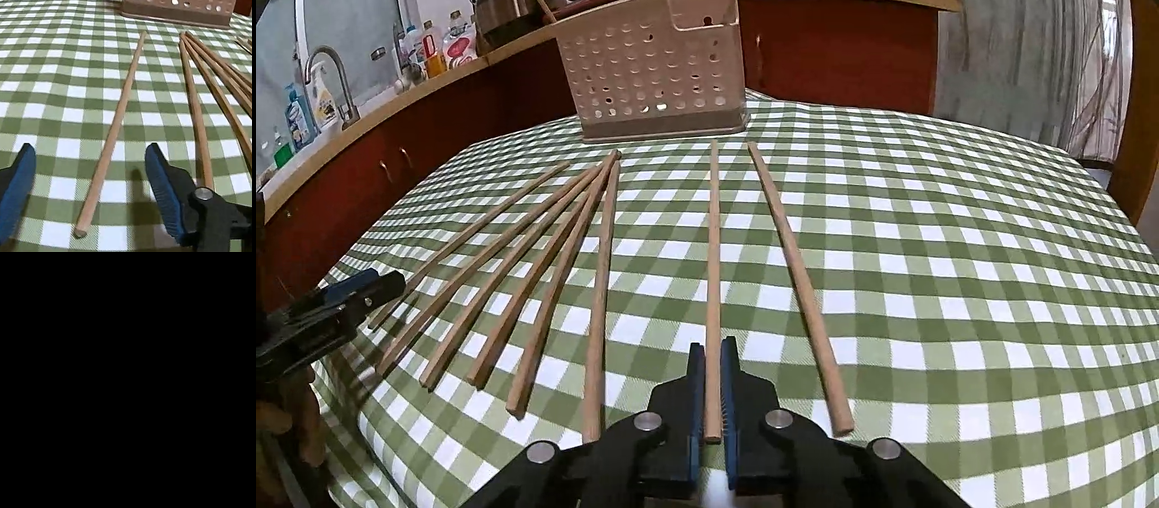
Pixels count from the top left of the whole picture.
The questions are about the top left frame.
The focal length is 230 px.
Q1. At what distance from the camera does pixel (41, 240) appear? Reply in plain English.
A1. 4.1 in from the camera.

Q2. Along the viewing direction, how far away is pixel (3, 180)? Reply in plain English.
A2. It's roughly 3.3 in from the lens.

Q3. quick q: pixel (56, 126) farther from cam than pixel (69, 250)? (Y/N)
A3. Y

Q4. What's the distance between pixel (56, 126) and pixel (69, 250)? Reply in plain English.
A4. approx 3.4 in

